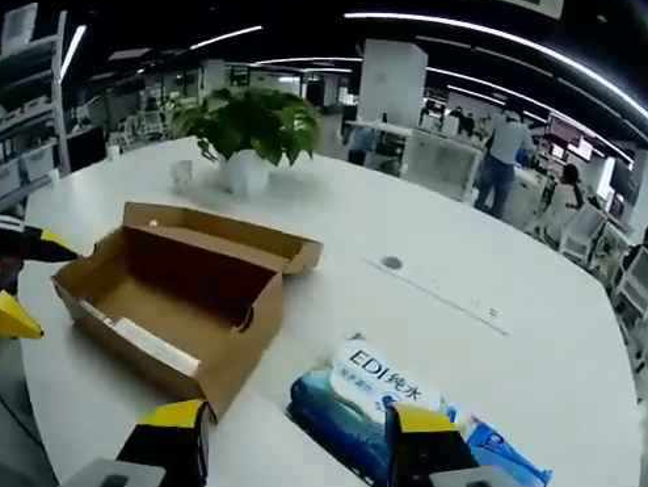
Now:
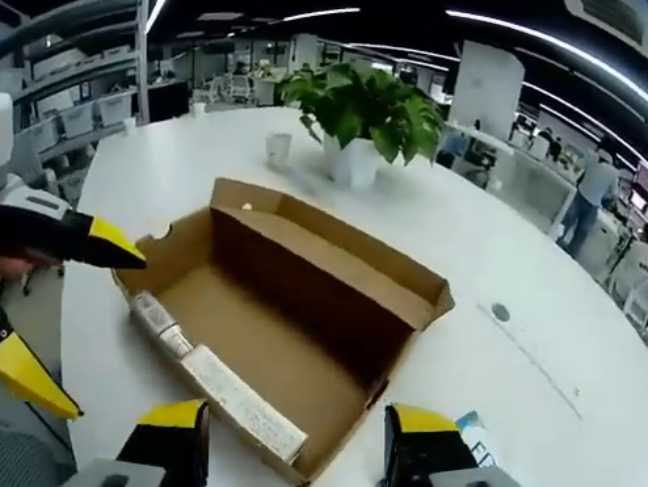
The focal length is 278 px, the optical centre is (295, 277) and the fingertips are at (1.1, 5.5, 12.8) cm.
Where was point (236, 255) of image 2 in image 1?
[148, 260]
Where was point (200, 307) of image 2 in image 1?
[128, 310]
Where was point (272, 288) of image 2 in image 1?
[177, 279]
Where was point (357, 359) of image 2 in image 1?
[242, 310]
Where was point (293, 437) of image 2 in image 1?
[188, 365]
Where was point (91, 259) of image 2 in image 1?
[43, 257]
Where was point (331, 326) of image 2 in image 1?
[223, 294]
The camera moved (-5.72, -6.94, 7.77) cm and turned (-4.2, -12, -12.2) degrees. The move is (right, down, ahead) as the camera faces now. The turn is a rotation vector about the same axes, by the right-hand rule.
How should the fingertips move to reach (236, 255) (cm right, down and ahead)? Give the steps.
Same point in image 1: (148, 260)
Lens distortion: too large to triangulate
Depth by eye ≈ 34.9 cm
Right of the camera ≈ -7.6 cm
Down from the camera ≈ -2.8 cm
From the fingertips = (right, down, depth) − fingertips = (-7.6, -2.8, 34.9) − (1.1, 5.5, 12.8) = (-8.7, -8.3, 22.1) cm
Between the fingers? no
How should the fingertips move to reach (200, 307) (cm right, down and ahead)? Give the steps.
Same point in image 1: (128, 310)
Lens distortion: too large to triangulate
Depth by eye ≈ 32.9 cm
Right of the camera ≈ -11.9 cm
Down from the camera ≈ 3.8 cm
From the fingertips = (right, down, depth) − fingertips = (-11.9, 3.8, 32.9) − (1.1, 5.5, 12.8) = (-13.0, -1.7, 20.1) cm
Between the fingers? no
